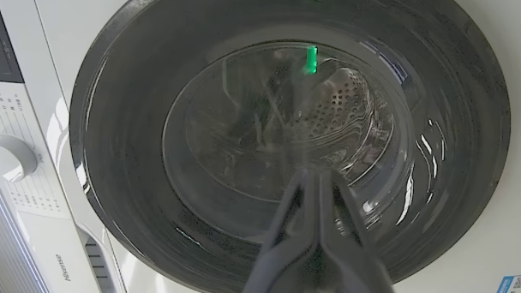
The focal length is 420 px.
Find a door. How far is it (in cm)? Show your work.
Location: (117, 97)
Endpoints: (71, 142), (507, 92)
Apparent size = √((507 − 71)² + (142 − 92)²) = 439 px
Real size ≈ 43.2 cm
Distance = focal length × real size / apparent size = 420 × 43.2 / 439 = 41.3 cm
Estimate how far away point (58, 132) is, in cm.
44.2
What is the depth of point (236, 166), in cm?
52.4
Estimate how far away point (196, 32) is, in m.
0.373
